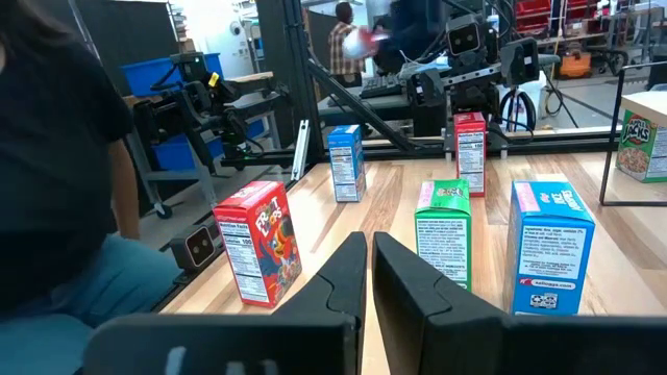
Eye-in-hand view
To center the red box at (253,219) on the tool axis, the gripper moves 9 cm left and 9 cm down.
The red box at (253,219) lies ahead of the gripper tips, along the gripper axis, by 20 cm.
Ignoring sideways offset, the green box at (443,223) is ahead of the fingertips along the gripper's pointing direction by 14 cm.
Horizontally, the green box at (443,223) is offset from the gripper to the right.
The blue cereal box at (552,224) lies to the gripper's right.
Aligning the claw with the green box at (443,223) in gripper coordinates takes 7 cm right and 6 cm down.
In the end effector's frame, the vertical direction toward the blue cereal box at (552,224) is down.
